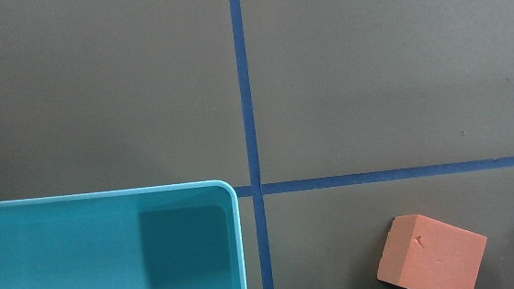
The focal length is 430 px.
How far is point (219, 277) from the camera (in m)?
0.391
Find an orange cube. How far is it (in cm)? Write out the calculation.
Pixel: (431, 257)
Edge pixels: (386, 243), (477, 270)
Apparent span = √((477 − 386)² + (270 − 243)²) = 95 px
Physical span ≈ 7.8 cm
Depth = focal length × physical span / apparent span = 430 × 7.8 / 95 = 35.3 cm
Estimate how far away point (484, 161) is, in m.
0.418
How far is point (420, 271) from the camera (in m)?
0.350
